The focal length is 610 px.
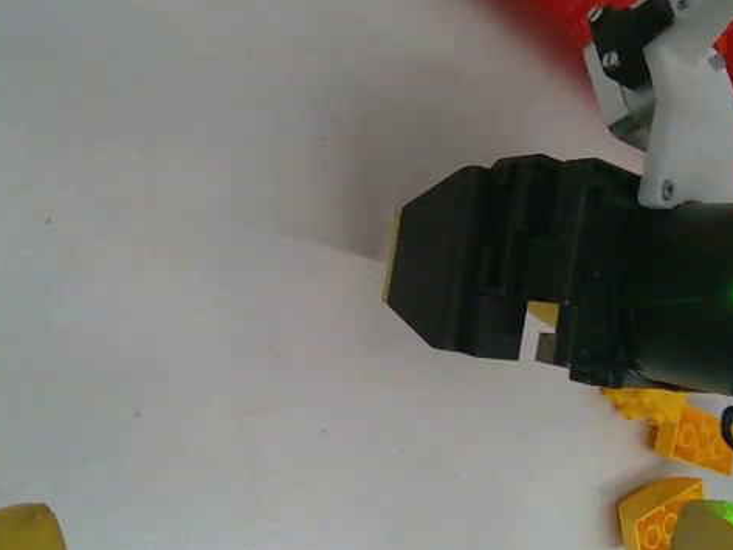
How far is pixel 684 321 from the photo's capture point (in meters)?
0.16

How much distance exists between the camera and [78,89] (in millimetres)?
209

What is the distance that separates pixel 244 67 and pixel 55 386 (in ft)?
0.45

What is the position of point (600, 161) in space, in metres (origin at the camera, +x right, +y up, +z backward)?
(0.065, 0.031, -0.171)

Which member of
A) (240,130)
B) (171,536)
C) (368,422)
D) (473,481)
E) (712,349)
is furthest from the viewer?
(473,481)

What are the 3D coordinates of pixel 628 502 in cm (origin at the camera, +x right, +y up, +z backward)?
(14.6, -12.7, -33.5)

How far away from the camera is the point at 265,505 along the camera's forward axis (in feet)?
0.77

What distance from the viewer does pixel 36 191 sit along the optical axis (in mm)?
200

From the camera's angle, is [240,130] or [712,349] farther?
[240,130]

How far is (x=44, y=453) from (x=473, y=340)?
5.74 inches

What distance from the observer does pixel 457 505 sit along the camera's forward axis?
0.930 feet

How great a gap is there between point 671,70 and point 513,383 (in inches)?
6.60

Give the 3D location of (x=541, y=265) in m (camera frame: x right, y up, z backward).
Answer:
(0.051, 0.003, -0.177)

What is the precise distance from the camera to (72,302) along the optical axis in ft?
0.67

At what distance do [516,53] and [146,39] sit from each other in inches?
7.25

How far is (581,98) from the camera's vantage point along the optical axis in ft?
1.12

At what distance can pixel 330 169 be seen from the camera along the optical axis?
10.14 inches

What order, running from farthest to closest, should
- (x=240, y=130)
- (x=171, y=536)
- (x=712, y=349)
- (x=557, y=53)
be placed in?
(x=557, y=53)
(x=240, y=130)
(x=171, y=536)
(x=712, y=349)

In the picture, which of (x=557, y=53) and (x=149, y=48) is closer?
(x=149, y=48)

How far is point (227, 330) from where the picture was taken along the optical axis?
0.23 m

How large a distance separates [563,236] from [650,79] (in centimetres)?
6.5

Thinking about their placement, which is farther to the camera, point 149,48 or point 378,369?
point 378,369

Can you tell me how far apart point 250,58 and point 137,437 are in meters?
0.15
